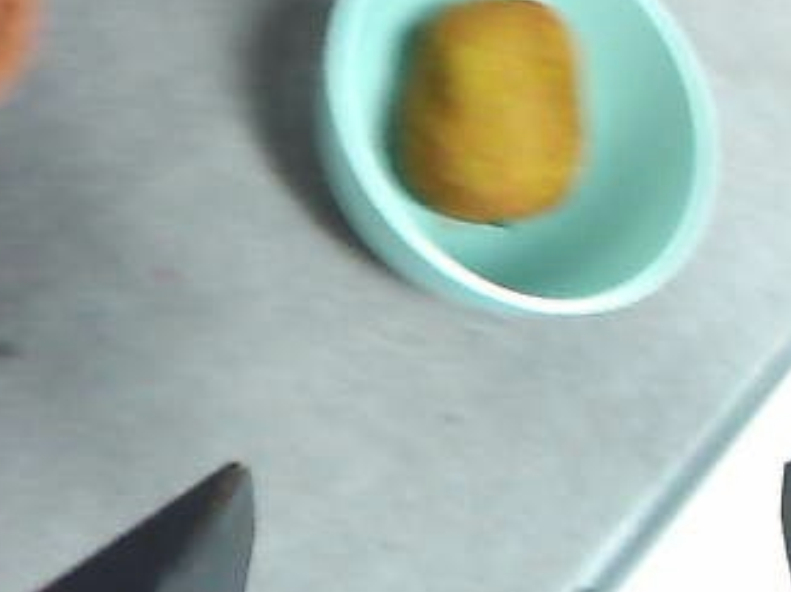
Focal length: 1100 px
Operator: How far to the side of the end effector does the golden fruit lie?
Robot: 9mm left to line up with the golden fruit.
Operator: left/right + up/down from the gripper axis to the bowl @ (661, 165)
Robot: Go 42mm right and 29mm down.
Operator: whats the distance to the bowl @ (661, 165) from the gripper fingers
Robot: That's about 222mm.
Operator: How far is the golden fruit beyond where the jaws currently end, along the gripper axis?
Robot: That'd be 203mm.
